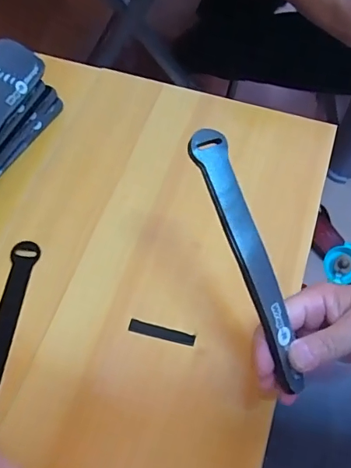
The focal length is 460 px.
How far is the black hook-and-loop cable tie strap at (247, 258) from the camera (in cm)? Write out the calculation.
Opposite edges: (201, 128), (297, 393)
True span ≈ 20.4 cm
Span in pixels = √((297 − 201)² + (393 − 128)²) = 282 px
Distance = focal length × true span / span in pixels = 460 × 20.4 / 282 = 33.3 cm
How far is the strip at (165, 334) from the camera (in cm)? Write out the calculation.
Opposite edges: (129, 324), (195, 342)
True span ≈ 6.3 cm
Span in pixels = √((195 − 129)² + (342 − 324)²) = 68 px
Distance = focal length × true span / span in pixels = 460 × 6.3 / 68 = 42.6 cm
